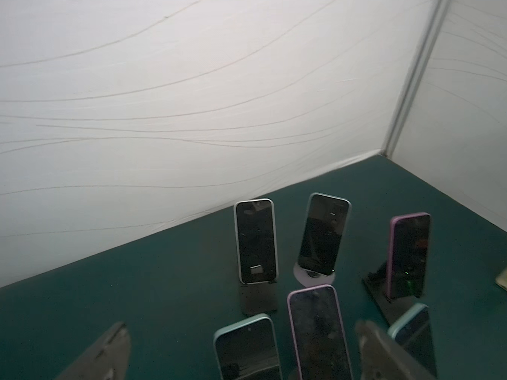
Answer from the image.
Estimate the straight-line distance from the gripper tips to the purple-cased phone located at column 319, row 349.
312 millimeters.

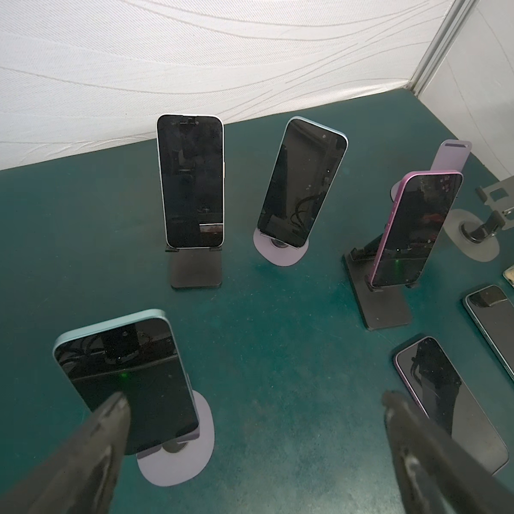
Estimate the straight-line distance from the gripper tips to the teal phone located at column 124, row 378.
149 millimeters.

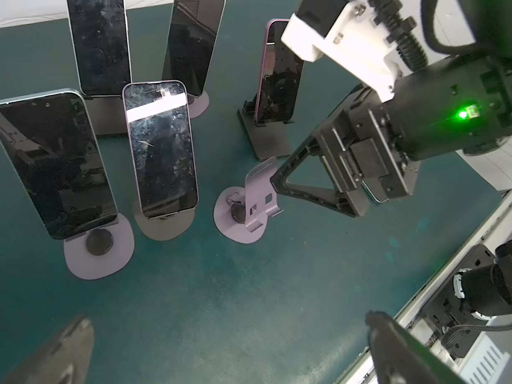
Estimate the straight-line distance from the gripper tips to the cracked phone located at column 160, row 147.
258 millimeters.

